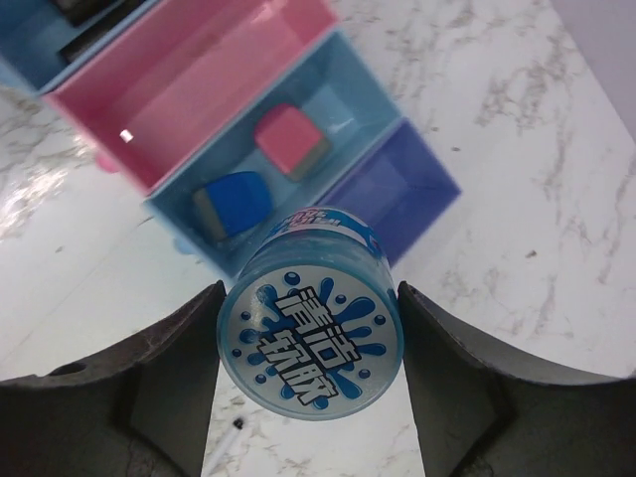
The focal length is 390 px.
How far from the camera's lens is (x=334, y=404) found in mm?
134

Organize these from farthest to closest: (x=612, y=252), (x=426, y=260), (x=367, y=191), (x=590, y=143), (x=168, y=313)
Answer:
(x=612, y=252)
(x=590, y=143)
(x=426, y=260)
(x=367, y=191)
(x=168, y=313)

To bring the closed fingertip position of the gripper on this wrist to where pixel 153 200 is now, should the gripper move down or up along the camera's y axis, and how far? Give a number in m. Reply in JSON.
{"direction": "up", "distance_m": 0.044}

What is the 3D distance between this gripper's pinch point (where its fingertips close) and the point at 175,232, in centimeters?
12.0

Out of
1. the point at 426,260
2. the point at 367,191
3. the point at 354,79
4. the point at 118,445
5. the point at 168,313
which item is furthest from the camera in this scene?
the point at 426,260

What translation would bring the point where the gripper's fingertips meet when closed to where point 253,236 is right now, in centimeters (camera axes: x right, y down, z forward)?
(-4.7, -2.3, 15.7)

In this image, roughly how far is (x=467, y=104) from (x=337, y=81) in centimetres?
13.8

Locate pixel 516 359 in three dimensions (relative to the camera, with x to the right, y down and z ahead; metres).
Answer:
(0.040, 0.024, 0.078)

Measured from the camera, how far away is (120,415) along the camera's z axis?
66 mm

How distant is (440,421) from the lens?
95 millimetres

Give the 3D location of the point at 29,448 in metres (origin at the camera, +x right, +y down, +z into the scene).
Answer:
(-0.037, 0.027, 0.050)

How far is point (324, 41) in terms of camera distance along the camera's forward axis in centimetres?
24.9

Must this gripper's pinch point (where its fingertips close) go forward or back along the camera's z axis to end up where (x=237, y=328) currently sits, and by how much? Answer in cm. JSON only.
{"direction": "back", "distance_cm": 2.3}

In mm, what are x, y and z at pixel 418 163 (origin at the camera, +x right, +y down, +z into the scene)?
(80, -59, 303)

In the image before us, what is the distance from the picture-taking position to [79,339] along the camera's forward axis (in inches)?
11.71

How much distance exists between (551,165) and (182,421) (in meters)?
0.42

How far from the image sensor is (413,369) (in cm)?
12.0

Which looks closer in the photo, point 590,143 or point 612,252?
point 590,143

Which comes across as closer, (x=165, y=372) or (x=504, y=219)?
(x=165, y=372)

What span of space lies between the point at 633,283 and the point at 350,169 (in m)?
0.41

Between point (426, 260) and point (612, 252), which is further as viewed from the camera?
point (612, 252)

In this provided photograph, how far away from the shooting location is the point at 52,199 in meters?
0.28

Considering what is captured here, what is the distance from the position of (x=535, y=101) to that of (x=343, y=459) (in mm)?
398

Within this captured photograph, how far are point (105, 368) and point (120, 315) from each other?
259 mm

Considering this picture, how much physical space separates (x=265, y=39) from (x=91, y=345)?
276mm

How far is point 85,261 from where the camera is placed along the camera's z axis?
292mm

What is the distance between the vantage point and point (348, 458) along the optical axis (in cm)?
37.4
